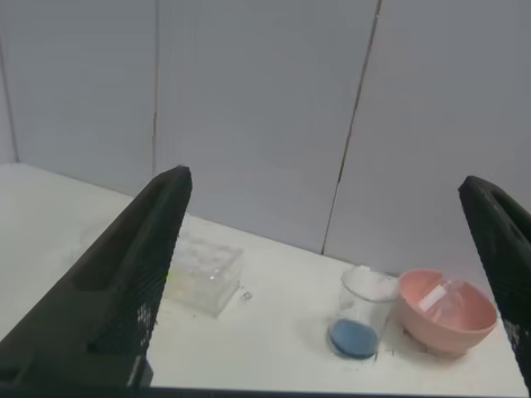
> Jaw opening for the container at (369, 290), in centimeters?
Something like 7.0 centimeters.
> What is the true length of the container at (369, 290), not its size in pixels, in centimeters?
It measures roughly 12.1 centimeters.
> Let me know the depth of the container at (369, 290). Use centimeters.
Roughly 51.4 centimeters.
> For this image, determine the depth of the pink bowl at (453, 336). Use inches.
Roughly 19.2 inches.
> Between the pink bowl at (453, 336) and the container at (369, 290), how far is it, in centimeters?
Approximately 12.5 centimeters.
